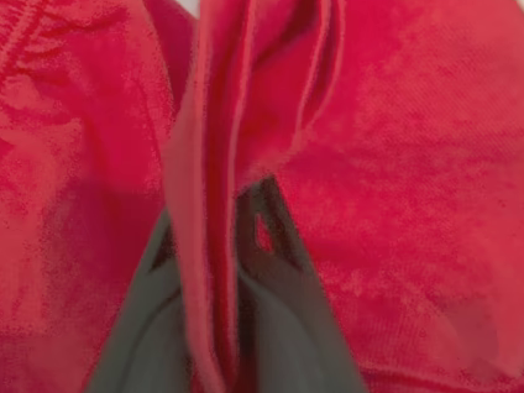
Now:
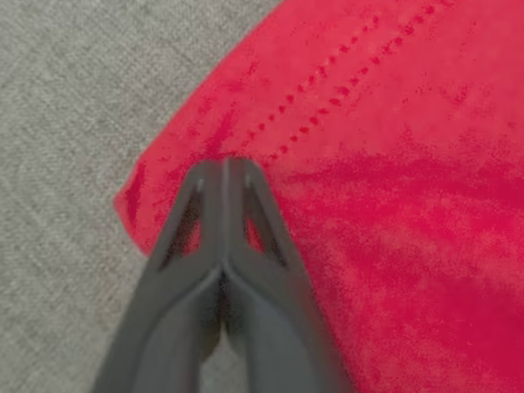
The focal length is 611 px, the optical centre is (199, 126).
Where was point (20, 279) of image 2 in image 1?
out of view
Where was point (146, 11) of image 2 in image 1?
out of view
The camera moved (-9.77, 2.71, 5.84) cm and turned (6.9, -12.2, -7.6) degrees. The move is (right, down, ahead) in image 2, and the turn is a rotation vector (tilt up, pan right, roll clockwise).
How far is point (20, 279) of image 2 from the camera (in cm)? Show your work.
Same point in image 1: out of view, so can't triangulate
Depth by eye ≈ 13.0 cm
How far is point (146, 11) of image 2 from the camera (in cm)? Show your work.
Same point in image 1: out of view, so can't triangulate
Depth by eye ≈ 13.8 cm
